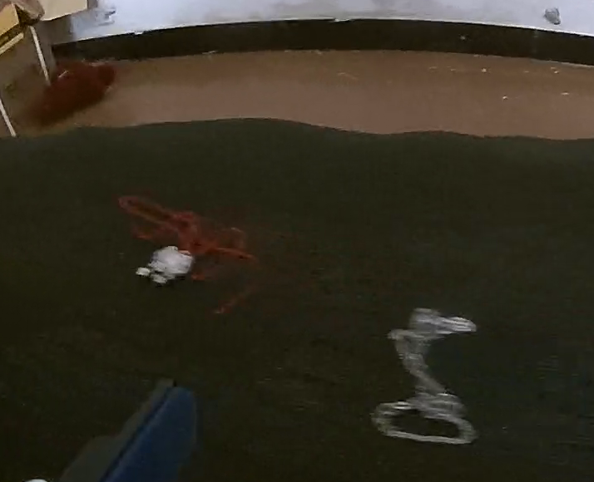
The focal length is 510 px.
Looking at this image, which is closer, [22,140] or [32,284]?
[32,284]

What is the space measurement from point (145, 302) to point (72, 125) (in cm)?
132.8

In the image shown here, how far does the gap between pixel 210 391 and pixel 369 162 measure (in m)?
0.223

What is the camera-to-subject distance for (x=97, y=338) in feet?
1.038

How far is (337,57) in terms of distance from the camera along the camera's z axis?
4.984 ft

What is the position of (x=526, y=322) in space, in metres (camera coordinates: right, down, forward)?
(0.136, 0.050, 0.282)

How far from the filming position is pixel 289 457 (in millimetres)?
247

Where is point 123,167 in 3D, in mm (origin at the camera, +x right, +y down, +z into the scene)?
(-161, -66, 447)

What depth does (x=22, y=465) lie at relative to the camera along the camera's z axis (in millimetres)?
256

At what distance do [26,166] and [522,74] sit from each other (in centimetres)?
136.2

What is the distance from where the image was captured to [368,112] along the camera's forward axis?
50.68 inches

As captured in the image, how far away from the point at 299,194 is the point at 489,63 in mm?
1286

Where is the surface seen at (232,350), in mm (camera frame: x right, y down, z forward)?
(-40, 64, 298)

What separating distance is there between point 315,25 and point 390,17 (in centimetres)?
23.7

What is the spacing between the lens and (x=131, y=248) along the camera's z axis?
1.212 ft

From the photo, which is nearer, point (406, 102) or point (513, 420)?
point (513, 420)

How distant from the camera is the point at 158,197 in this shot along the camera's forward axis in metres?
0.407

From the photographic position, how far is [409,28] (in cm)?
145.5

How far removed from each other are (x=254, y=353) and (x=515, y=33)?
146.3cm

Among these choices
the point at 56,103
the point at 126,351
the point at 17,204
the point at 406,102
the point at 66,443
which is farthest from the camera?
the point at 56,103

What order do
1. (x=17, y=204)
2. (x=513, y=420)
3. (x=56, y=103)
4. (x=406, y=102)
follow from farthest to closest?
(x=56, y=103) → (x=406, y=102) → (x=17, y=204) → (x=513, y=420)

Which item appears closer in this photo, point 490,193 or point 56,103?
point 490,193

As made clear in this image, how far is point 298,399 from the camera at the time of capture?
0.271 m
